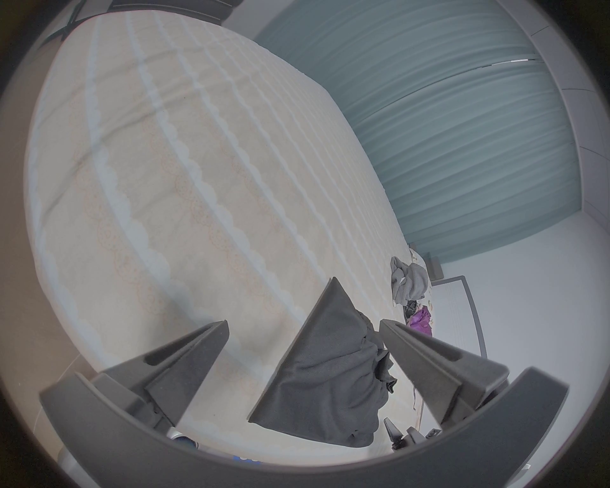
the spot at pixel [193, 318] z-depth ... 108 mm.
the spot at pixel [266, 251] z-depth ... 183 mm.
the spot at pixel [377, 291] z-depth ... 412 mm.
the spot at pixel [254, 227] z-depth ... 180 mm.
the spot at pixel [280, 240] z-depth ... 204 mm.
